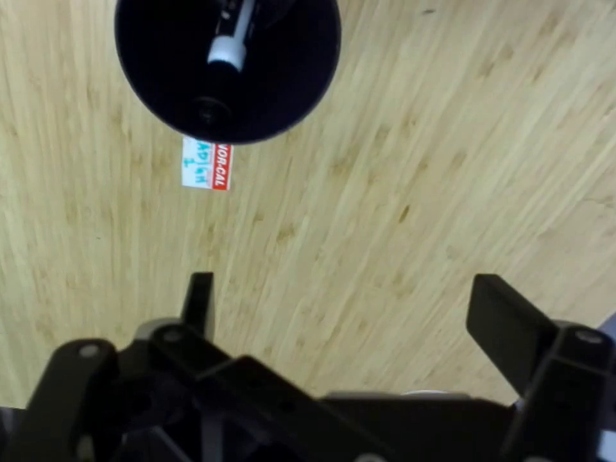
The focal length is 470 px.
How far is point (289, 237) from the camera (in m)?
0.42
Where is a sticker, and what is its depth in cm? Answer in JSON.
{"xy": [206, 156], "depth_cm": 35.9}
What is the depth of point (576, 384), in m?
0.09
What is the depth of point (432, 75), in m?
0.31
